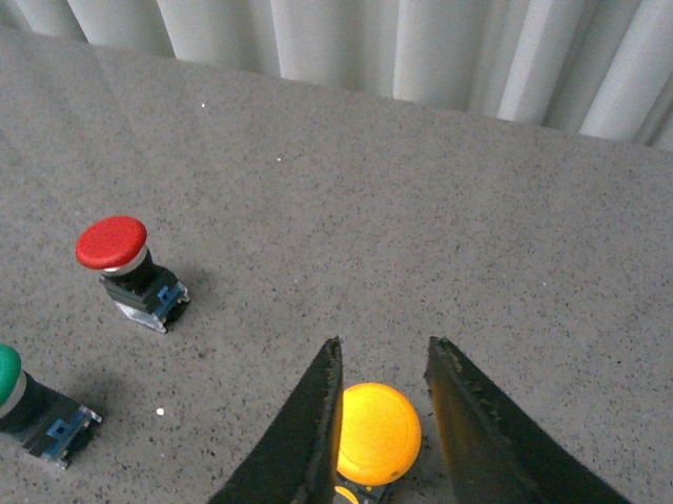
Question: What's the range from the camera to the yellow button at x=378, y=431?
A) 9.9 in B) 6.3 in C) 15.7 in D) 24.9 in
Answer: B)

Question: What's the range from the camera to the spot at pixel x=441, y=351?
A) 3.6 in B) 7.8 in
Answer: A)

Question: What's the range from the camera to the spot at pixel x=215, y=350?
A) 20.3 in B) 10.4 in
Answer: B)

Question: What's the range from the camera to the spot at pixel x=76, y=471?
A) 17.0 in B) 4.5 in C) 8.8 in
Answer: C)

